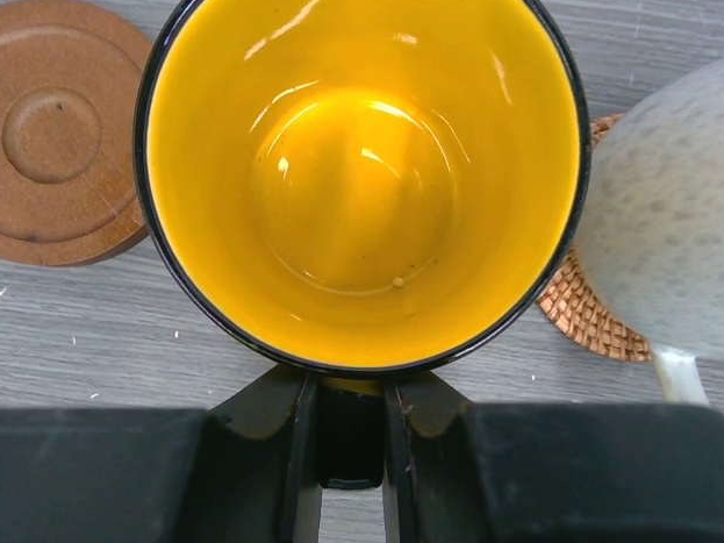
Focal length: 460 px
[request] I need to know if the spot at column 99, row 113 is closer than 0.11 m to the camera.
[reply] no
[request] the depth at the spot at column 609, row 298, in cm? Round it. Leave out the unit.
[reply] 16
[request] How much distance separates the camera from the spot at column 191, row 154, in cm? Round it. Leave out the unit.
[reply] 10
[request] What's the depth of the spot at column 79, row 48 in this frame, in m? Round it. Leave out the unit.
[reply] 0.18
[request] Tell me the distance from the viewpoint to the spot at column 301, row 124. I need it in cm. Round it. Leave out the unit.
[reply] 13
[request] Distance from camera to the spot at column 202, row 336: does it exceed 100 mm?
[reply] yes
